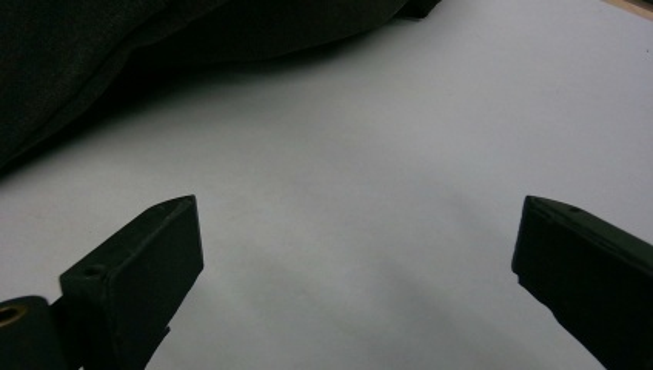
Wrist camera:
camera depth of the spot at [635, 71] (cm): 23.6
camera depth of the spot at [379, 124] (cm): 16.9
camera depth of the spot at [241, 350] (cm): 10.5
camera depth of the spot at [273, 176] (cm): 14.3
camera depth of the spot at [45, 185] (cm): 12.6
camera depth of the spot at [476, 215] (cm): 14.6
